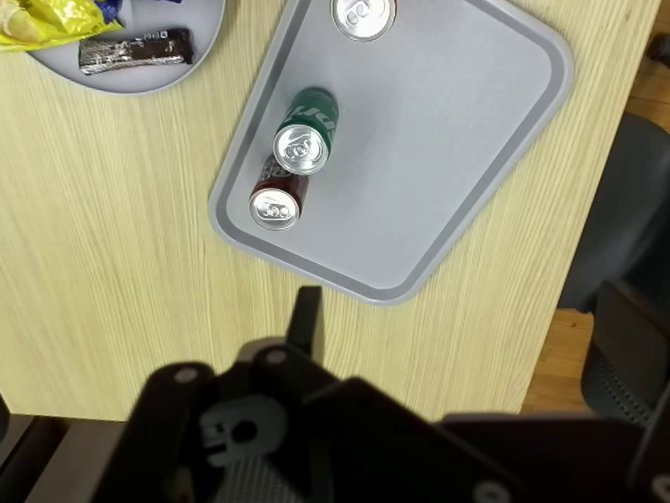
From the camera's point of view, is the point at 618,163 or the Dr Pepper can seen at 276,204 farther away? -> point at 618,163
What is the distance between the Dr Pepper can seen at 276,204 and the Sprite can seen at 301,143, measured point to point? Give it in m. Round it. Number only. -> 0.07
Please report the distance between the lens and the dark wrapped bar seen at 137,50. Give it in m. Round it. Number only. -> 0.57
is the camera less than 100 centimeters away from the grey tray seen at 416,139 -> yes
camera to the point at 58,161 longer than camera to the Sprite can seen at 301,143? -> yes
